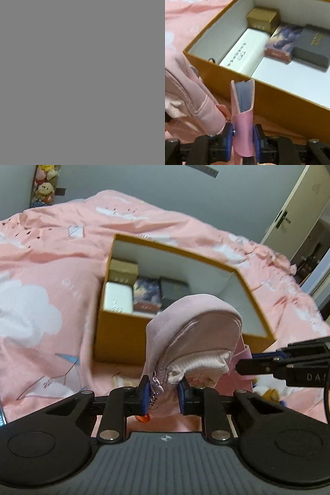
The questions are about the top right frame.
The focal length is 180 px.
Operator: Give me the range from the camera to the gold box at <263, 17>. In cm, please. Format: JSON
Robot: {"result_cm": 35.5}
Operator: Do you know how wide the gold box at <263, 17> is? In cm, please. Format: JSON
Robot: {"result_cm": 7.1}
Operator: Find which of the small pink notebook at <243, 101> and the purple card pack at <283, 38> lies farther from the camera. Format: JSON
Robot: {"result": "purple card pack"}
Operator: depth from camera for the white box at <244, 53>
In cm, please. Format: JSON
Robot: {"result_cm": 35.1}
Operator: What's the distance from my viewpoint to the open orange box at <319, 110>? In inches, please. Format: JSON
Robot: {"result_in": 6.8}
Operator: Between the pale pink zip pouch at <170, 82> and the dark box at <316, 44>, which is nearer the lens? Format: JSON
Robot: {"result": "pale pink zip pouch"}
